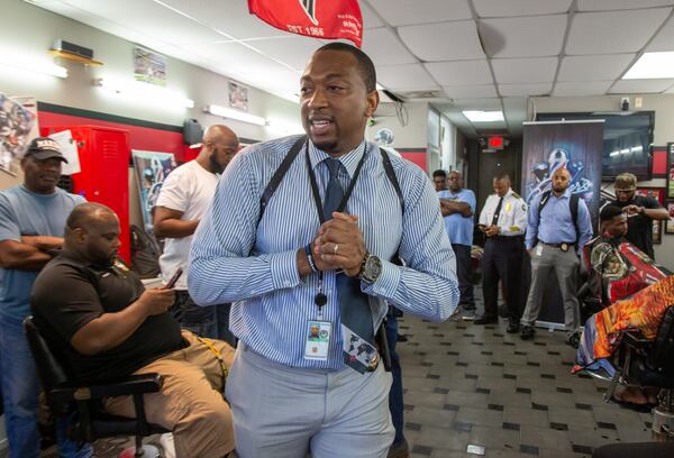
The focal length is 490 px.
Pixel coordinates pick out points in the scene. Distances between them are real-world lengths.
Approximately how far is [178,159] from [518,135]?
11.4 m

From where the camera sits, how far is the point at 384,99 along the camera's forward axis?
25.9 ft

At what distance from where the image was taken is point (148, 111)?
4684 millimetres

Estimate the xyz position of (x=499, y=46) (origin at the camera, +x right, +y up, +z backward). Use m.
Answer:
(1.59, 1.79, -4.84)

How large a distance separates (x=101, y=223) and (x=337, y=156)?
1.43 m

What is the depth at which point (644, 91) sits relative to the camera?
6809 millimetres

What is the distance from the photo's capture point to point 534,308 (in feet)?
16.8

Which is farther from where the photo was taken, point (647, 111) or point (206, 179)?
point (647, 111)

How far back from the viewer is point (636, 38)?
4512 millimetres

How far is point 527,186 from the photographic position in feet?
19.1

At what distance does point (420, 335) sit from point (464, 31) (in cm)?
302

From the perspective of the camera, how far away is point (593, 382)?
13.0ft

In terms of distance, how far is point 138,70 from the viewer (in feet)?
14.7

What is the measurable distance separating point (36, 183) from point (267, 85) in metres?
4.30

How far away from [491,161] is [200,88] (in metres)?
12.5

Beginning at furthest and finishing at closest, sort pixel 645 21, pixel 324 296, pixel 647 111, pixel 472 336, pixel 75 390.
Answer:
pixel 647 111
pixel 472 336
pixel 645 21
pixel 75 390
pixel 324 296

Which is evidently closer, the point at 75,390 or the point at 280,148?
the point at 280,148

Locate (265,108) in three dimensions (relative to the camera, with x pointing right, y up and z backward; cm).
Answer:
(-100, 169, -691)

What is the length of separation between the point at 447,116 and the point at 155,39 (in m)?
6.86

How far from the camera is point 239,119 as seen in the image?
618cm

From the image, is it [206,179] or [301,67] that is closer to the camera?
[206,179]

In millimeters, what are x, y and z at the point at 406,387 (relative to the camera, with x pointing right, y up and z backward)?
(538, -1238, -3852)

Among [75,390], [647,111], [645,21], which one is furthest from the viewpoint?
[647,111]
